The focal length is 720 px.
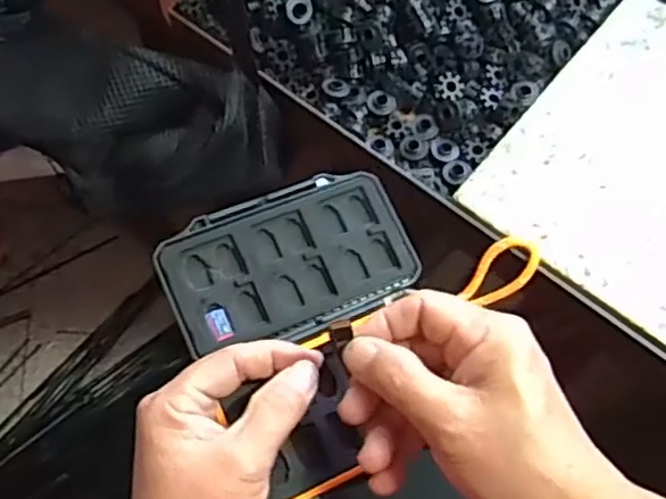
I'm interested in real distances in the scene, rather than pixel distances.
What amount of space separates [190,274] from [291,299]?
51 millimetres

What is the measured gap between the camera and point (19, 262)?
131.4 cm

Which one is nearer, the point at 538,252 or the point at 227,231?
the point at 227,231

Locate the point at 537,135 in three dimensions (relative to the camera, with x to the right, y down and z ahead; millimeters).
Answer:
(132, -73, 464)

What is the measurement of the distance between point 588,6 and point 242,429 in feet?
1.296

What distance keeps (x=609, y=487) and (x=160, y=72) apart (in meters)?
0.383

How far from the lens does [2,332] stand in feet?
4.097

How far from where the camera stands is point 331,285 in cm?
36.8

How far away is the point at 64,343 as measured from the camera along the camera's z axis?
3.995ft

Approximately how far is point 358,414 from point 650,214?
0.808 ft

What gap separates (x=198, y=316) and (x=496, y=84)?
0.264 m

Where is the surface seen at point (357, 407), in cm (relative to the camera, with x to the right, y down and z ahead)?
(1.1, 6.8, 31.3)

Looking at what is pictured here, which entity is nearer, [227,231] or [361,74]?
[227,231]

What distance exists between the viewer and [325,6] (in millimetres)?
496

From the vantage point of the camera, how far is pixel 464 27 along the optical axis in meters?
0.495

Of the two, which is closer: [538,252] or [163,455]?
[163,455]

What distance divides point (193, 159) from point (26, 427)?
0.846 m

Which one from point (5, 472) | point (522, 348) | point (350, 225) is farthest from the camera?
point (5, 472)

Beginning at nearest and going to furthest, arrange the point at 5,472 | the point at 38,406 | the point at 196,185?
1. the point at 196,185
2. the point at 5,472
3. the point at 38,406

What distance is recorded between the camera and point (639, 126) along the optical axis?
47.3 centimetres

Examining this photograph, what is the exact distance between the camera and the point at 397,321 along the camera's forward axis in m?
0.316

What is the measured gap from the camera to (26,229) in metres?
1.313

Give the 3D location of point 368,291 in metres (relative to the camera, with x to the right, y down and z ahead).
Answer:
(0.018, 0.022, 0.371)
